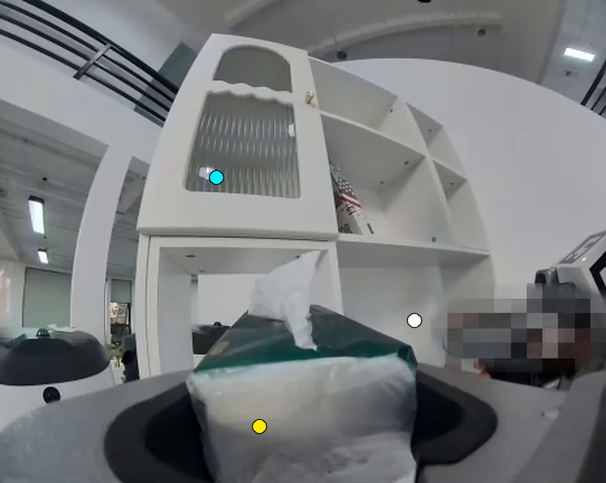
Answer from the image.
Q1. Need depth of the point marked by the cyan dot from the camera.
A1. I'd say 29 cm.

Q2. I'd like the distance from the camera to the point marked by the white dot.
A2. Looks like 78 cm.

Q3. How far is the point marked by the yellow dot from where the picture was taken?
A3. About 4 cm from the camera.

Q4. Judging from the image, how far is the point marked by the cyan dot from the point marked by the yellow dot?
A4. Straight line: 31 cm.

